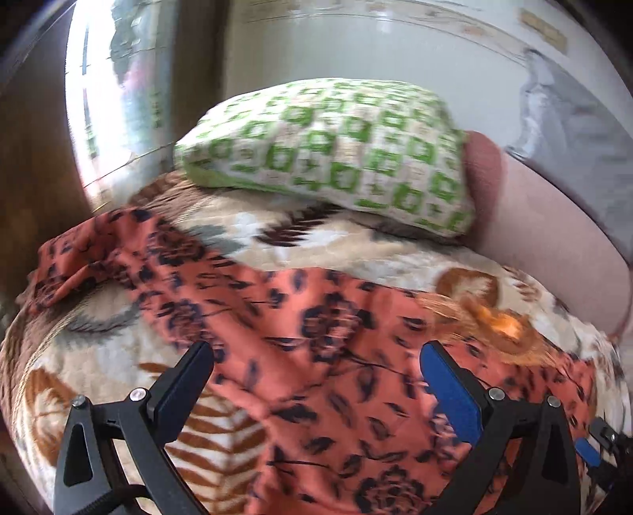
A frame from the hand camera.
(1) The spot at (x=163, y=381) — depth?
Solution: Looks like 7.1 cm.
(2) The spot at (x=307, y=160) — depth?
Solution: Looks like 31.2 cm.
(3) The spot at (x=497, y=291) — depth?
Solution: Looks like 32.5 cm.
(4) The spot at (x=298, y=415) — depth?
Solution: Looks like 15.9 cm.
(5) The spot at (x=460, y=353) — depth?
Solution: Looks like 21.4 cm.
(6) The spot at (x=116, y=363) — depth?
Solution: Looks like 16.4 cm.
